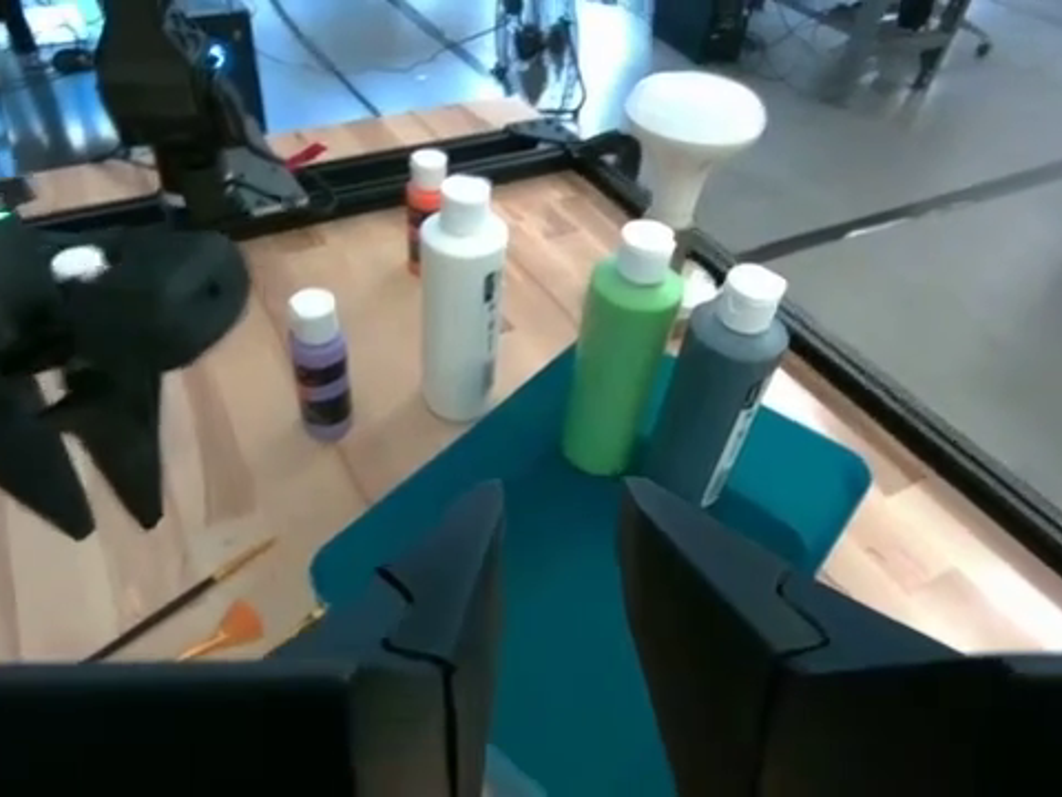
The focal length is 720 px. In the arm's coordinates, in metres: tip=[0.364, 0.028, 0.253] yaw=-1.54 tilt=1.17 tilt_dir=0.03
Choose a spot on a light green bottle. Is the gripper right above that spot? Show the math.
Light green bottle: pixel (636, 286)
Where the gripper would land: below the picture
Offset right in the picture: about 0.055 m
Offset up in the picture: about 0.240 m
Picture right, in the arm's axes = (cos(yaw), sin(yaw)) = (cos(-1.54), sin(-1.54)) = (0.031, -1.000)
Picture up, in the arm's axes = (-sin(yaw), cos(yaw)) = (1.000, 0.031)
Move = offset right * picture right + offset up * picture up = 0.055 * (0.031, -1.000) + 0.240 * (1.000, 0.031) = (0.242, -0.048) m
New position = tip + move = (0.364, 0.028) + (0.242, -0.048) = (0.606, -0.020) m
Length of the move = sqrt(0.242^2 + (-0.048)^2) = 0.247 m
Lined up (within 0.02 m)? 0.247 >= 0.02, so no
